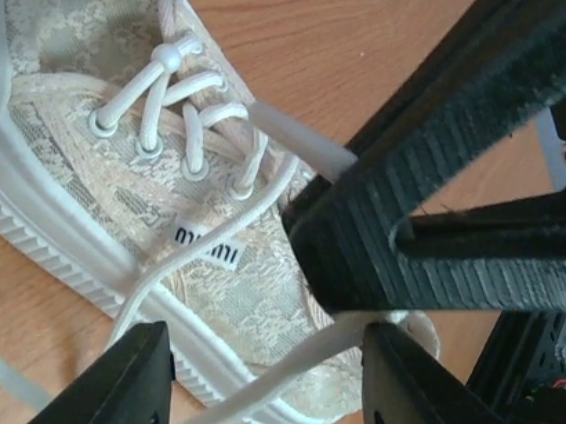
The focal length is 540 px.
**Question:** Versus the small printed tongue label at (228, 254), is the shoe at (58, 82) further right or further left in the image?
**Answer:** left

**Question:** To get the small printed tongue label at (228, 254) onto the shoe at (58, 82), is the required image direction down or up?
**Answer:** up

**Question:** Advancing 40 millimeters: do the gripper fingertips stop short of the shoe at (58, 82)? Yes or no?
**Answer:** yes

